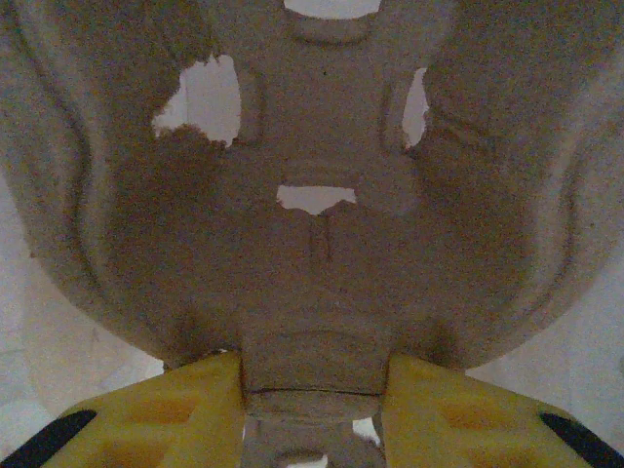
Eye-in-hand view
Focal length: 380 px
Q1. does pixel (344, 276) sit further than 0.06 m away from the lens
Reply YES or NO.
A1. YES.

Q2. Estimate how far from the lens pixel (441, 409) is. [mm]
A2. 67 mm.

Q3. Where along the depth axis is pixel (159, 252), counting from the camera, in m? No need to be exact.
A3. 0.09 m.

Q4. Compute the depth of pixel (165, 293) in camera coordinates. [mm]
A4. 83 mm.

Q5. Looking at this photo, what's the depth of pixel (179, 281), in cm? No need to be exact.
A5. 8 cm.

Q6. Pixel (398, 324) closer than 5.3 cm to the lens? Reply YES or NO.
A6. NO.

